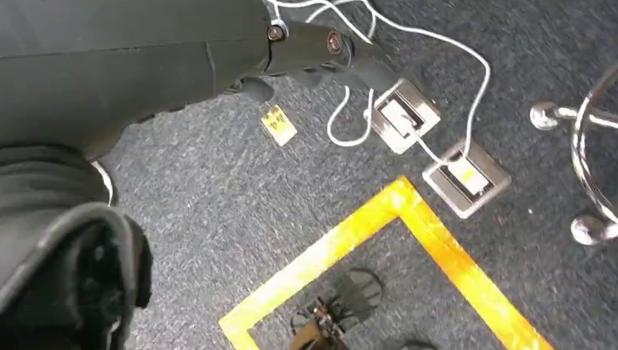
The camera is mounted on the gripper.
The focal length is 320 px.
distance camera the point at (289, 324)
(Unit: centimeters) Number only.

49.4

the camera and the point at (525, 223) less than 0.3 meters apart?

no

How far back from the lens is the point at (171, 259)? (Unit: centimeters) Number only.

57.5

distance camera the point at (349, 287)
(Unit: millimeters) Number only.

456

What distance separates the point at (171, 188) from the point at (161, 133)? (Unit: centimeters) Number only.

10.4

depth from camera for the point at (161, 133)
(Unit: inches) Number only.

23.1

